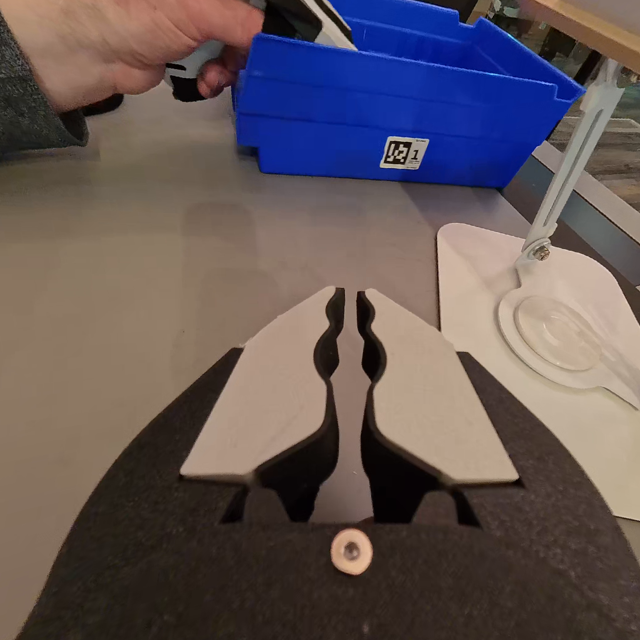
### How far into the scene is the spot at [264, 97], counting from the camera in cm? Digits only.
24.8

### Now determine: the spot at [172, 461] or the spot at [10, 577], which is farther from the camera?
spot at [10, 577]

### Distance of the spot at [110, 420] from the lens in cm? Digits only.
16.7

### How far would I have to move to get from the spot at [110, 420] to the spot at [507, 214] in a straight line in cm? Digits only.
36.5

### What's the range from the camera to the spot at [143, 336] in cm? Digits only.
19.5

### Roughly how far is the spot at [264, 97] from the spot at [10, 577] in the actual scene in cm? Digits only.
28.9

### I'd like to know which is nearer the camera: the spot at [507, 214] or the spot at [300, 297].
spot at [300, 297]

